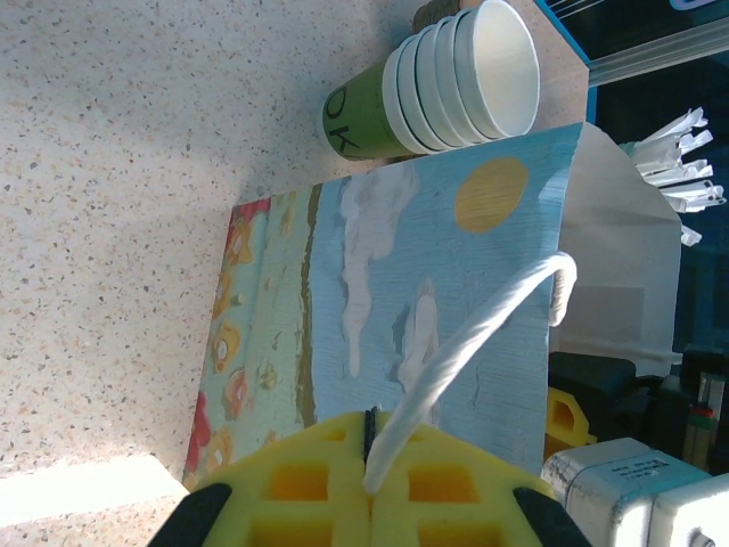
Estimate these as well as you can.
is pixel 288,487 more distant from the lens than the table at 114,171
Nope
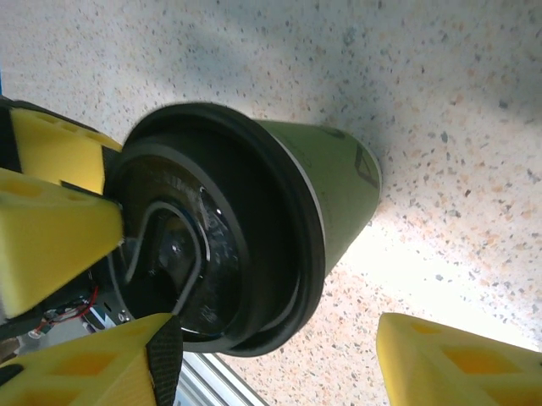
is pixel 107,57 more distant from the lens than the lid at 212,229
Yep
